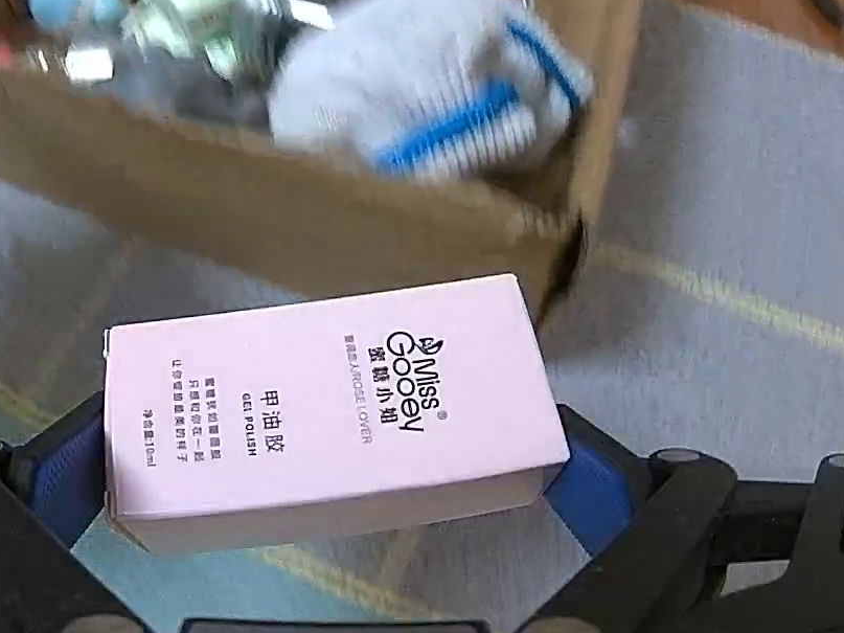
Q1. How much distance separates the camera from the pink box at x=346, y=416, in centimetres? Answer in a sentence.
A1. The distance from the camera to the pink box at x=346, y=416 is 11.7 centimetres.

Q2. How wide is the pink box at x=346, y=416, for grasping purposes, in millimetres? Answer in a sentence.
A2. The pink box at x=346, y=416 measures 39 millimetres across.

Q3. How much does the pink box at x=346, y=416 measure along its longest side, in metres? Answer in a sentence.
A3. In real life, the pink box at x=346, y=416 is about 0.070 metres long.

